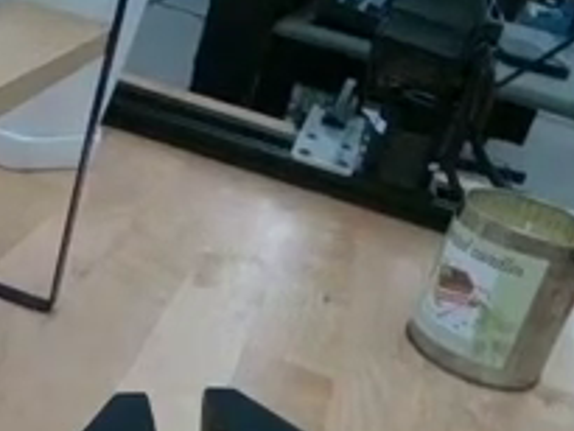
> Is it more than 10 inches from the camera to the spot at (572, 253)? Yes or no?
Yes
> Tell me the distance between the camera and the spot at (18, 186). In inches, please.
That's 22.8 inches.
> whats closer to the camera the spot at (354, 144) or the spot at (26, 65)
Going with the spot at (26, 65).
> What is the direct line distance between the spot at (354, 144) and the spot at (4, 144)? In inches, please.
It's about 11.8 inches.
> What's nearer the camera in this picture, the spot at (231, 306) or the spot at (4, 144)?
I'd say the spot at (231, 306).
> i need the depth for the spot at (298, 65)
In inches, please.
It's about 43.3 inches away.
> what's the real distance the spot at (298, 65) to the spot at (231, 306)
In inches, please.
Roughly 24.7 inches in a straight line.
